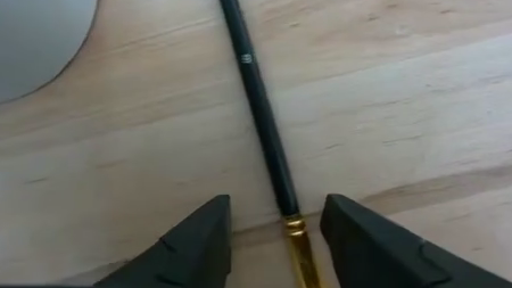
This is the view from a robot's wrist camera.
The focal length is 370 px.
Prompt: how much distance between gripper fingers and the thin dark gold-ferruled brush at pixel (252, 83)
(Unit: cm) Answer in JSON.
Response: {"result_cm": 4.1}

